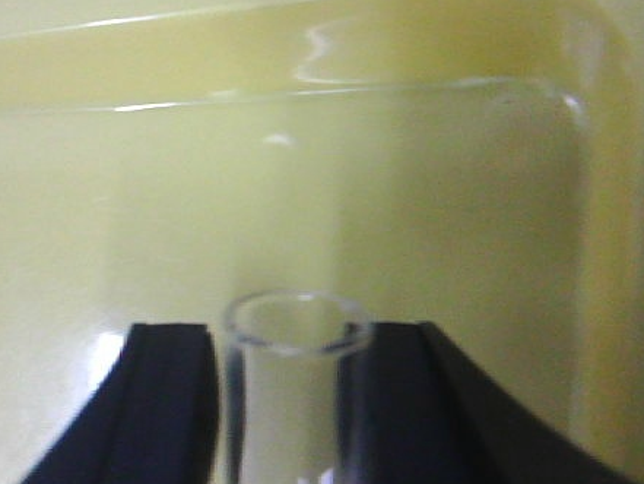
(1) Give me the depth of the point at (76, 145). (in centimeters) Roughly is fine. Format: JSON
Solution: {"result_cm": 21}
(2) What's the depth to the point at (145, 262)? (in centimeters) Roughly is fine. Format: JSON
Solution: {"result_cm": 19}
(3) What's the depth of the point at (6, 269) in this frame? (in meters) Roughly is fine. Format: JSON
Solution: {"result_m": 0.22}
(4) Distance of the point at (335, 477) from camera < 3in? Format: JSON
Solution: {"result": false}
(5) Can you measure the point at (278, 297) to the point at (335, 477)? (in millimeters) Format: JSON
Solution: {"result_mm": 43}
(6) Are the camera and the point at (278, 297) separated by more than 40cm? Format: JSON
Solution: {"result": false}
